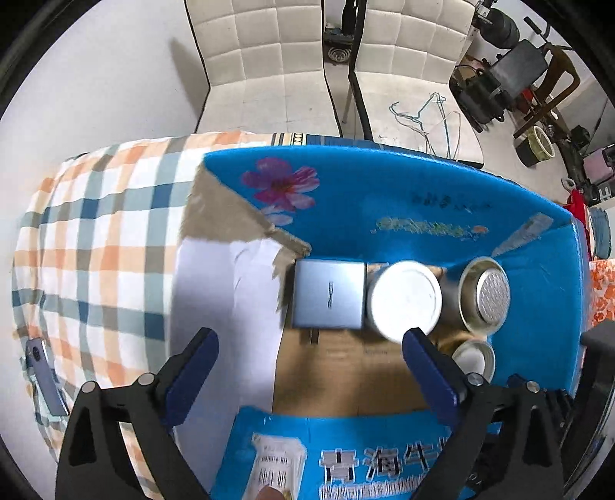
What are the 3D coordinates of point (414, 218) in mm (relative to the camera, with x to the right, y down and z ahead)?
(76, -32, 156)

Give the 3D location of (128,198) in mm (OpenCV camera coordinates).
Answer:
(-223, -79, 220)

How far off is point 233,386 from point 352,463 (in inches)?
4.79

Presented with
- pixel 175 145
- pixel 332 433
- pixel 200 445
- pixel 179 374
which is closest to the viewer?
pixel 179 374

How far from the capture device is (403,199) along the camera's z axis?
0.141m

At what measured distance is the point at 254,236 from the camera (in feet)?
0.556

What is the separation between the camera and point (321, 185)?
0.135 m

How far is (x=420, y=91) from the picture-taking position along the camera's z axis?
59.4cm

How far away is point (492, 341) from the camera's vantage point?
0.645 ft

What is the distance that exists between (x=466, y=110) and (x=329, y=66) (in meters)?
0.911

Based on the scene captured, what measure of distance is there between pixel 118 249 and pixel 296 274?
222 millimetres

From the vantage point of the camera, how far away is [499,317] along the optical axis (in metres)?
0.151

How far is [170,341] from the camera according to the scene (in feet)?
0.332

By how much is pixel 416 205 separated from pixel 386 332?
97 mm

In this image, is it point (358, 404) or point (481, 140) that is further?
point (481, 140)

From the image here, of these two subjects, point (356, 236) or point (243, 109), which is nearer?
point (356, 236)

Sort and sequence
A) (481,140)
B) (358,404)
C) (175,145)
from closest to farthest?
(358,404), (175,145), (481,140)

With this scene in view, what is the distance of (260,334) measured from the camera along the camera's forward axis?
18.7 cm

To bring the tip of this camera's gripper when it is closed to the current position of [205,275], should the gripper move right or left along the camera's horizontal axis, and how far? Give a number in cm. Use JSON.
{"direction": "left", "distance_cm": 6.1}

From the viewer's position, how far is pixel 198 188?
0.383 ft

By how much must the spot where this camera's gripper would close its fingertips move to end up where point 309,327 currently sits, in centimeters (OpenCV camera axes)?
(0.0, 1.6, 4.7)

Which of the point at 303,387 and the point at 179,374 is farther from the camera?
the point at 303,387

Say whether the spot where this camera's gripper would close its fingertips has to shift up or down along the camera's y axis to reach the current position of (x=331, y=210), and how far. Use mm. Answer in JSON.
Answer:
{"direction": "up", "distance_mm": 70}

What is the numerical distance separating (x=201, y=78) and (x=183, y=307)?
110.7 centimetres

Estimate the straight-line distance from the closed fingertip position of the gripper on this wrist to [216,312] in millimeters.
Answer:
62

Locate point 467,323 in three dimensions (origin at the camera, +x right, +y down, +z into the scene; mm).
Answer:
(133, 51, 162)

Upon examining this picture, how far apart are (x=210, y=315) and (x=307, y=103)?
673 millimetres
